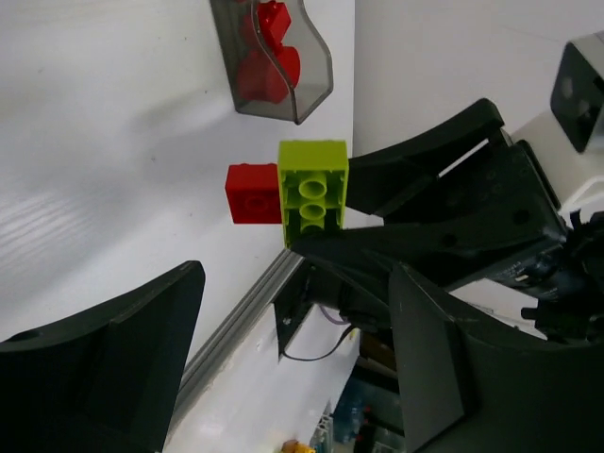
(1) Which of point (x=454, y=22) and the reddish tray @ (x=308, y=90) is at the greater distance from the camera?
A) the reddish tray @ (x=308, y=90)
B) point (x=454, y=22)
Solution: B) point (x=454, y=22)
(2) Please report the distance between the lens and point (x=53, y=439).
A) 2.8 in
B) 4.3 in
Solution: A) 2.8 in
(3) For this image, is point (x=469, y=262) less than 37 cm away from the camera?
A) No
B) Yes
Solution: B) Yes
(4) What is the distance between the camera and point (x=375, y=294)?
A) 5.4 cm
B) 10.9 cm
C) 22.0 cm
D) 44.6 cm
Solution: C) 22.0 cm
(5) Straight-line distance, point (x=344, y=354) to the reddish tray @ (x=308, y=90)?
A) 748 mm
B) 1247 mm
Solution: A) 748 mm
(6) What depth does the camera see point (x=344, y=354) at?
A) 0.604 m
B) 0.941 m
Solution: B) 0.941 m
